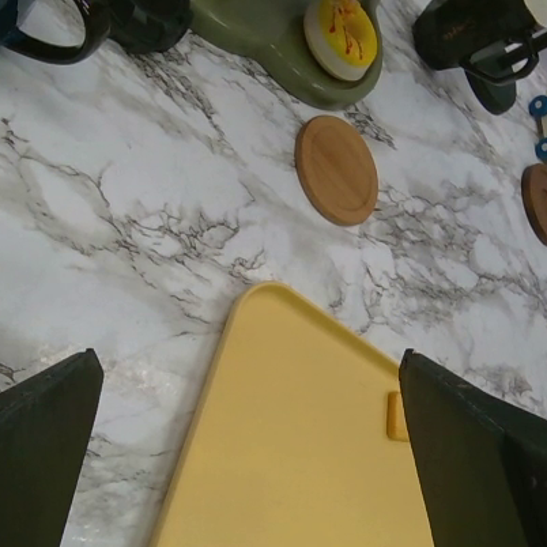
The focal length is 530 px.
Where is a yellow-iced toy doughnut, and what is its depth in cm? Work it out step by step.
Position in the image: (339, 29)
Opposite edges: (322, 0), (361, 76)
Apparent size = √((361 − 322)² + (76 − 0)²) = 85 px
Real size ≈ 6.4 cm
Distance = focal length × real size / apparent size = 530 × 6.4 / 85 = 39.9 cm
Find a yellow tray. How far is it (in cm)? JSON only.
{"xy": [293, 519], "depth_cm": 33.5}
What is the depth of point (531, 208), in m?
0.660
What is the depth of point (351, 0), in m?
0.418
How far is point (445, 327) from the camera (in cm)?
49.2
